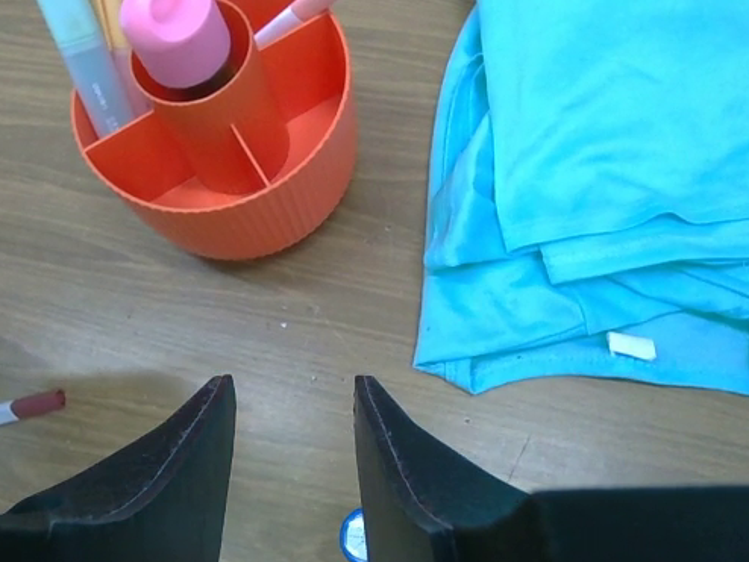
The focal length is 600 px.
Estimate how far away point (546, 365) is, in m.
0.333
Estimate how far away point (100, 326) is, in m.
0.383
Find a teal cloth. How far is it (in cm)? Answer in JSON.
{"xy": [613, 164], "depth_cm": 34.7}
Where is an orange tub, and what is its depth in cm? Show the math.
Location: (232, 217)
Opposite edges: (140, 216), (338, 21)
Apparent size = sqrt((338 - 140)^2 + (216 - 21)^2) = 278 px
Physical size: about 14.3 cm
Distance from the camera = focal length * physical size / apparent size = 600 * 14.3 / 278 = 30.9 cm
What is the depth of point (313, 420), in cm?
34.7
